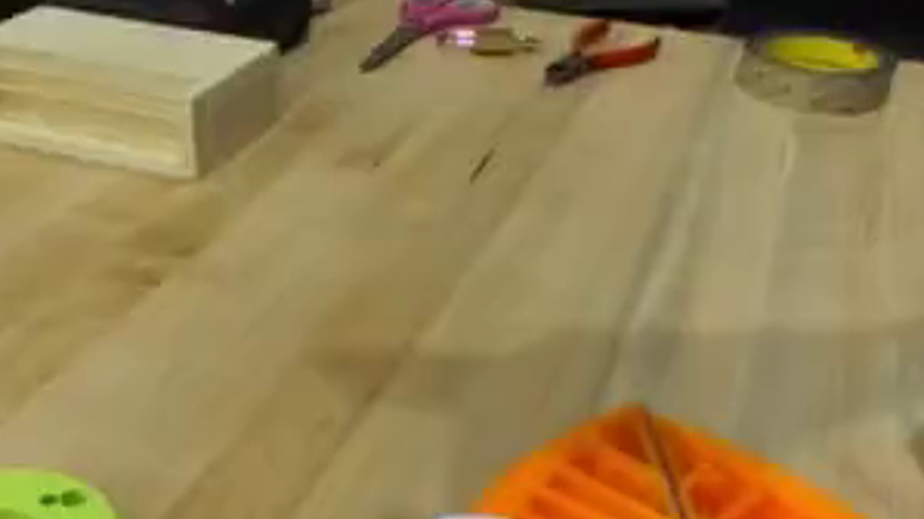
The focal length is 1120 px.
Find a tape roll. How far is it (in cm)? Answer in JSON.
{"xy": [811, 72], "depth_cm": 77.7}
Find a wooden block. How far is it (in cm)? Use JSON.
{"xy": [112, 91], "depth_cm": 68.2}
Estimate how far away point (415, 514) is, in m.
0.42
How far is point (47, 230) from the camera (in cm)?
61.4
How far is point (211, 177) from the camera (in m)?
0.68
